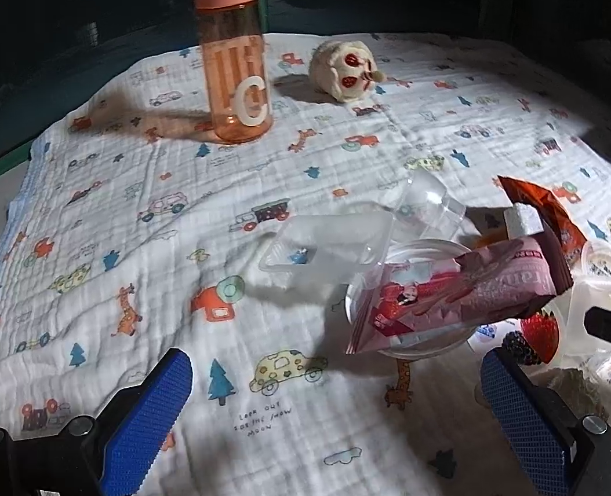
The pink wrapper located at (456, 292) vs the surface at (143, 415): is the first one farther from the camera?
Yes
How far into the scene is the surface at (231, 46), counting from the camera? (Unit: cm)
31.8 cm
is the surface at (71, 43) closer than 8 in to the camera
No
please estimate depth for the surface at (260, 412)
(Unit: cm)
19.6 cm
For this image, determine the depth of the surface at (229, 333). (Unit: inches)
9.3 in
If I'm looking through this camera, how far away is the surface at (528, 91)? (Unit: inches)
19.8 in
